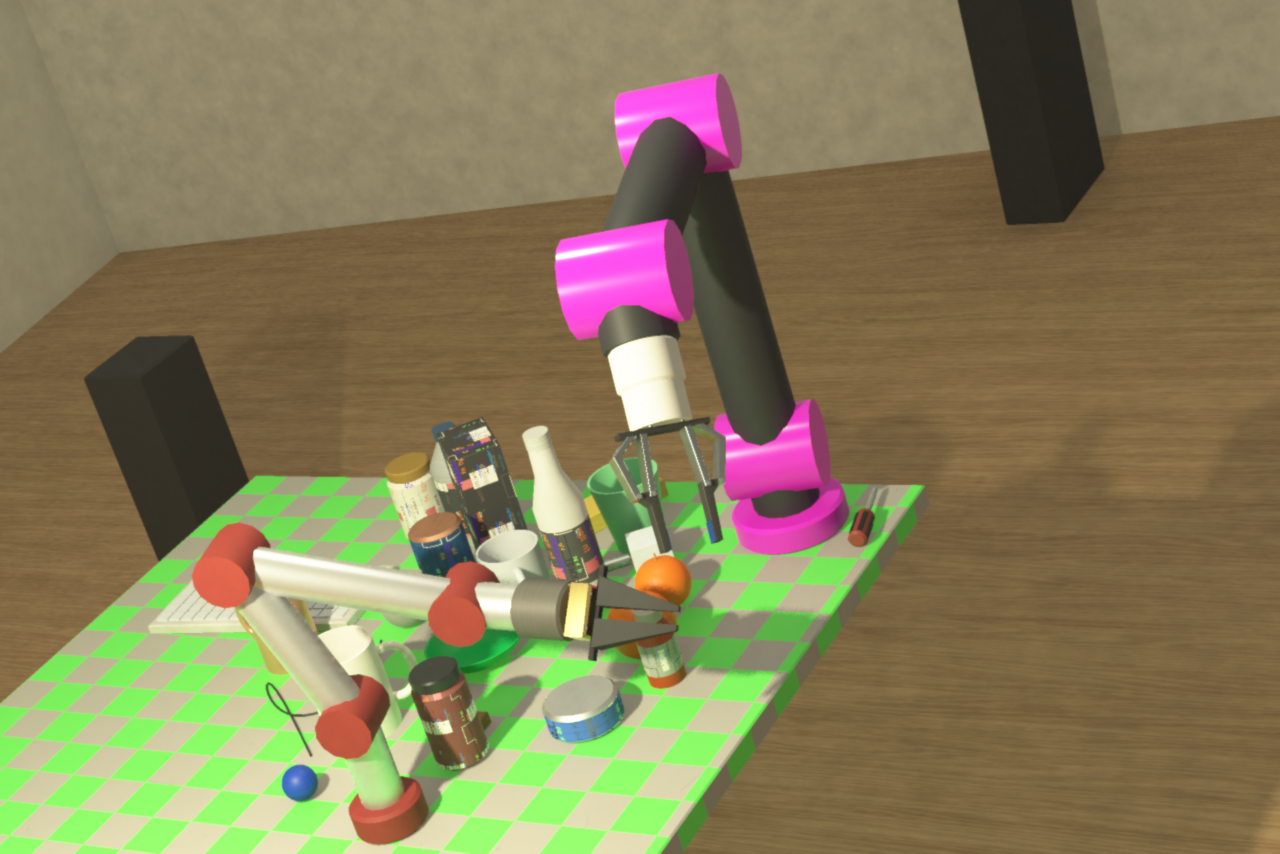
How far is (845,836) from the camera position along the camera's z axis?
3.519 meters

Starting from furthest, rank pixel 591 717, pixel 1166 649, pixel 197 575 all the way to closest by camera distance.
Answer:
pixel 1166 649 → pixel 591 717 → pixel 197 575

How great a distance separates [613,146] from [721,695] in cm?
368.6

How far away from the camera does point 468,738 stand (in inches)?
101.45

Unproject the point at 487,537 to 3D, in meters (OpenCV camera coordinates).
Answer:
(-0.184, 0.134, 2.918)

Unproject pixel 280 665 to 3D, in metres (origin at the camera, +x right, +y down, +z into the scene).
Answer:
(-0.429, 0.285, 2.883)

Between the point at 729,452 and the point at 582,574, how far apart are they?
0.726ft

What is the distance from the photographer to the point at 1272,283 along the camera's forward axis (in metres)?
4.741

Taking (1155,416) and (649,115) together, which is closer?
(649,115)

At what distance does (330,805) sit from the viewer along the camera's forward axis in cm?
260.2

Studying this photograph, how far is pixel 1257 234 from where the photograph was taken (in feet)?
16.266

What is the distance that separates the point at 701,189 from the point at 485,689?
61.5cm

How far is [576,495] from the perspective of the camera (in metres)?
2.772

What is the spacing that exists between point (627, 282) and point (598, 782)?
0.525m

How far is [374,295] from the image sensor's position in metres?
6.016

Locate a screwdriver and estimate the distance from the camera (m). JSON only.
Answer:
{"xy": [863, 523], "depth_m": 2.791}

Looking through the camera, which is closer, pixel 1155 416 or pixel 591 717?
pixel 591 717

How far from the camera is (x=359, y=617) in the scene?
296.3cm
